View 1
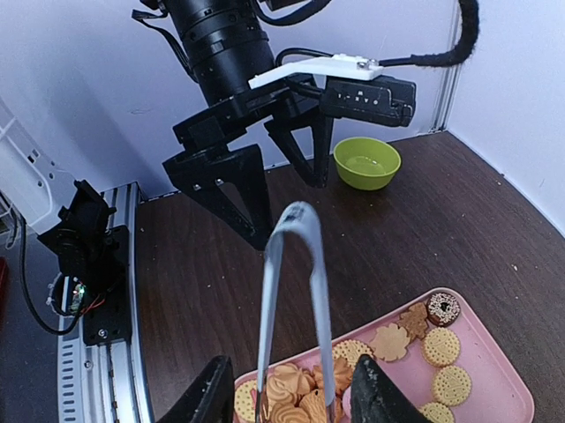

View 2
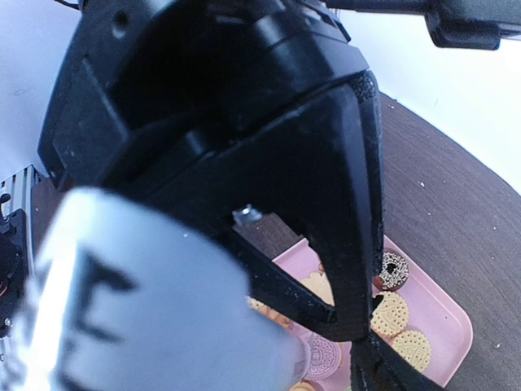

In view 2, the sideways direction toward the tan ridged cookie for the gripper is right.
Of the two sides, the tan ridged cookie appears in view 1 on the right.
